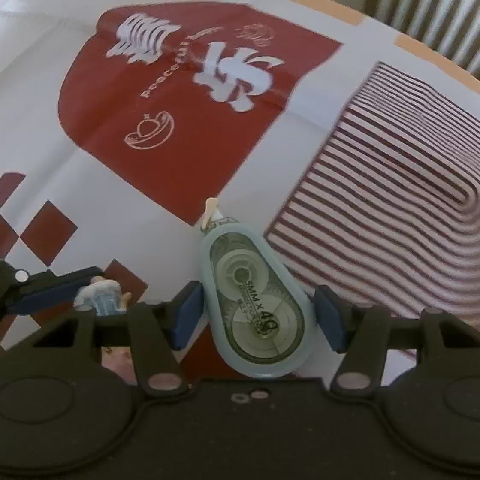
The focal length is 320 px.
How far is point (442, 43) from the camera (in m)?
0.729
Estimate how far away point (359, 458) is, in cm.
3.7
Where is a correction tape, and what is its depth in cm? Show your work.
Location: (255, 300)
Edges: (209, 316), (280, 262)
Span in pixels = √((280 − 209)² + (316 − 262)²) = 89 px
Actual span ≈ 3.7 cm
Distance from the camera = focal length × actual span / span in pixels = 320 × 3.7 / 89 = 13.3 cm
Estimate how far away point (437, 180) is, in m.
0.189
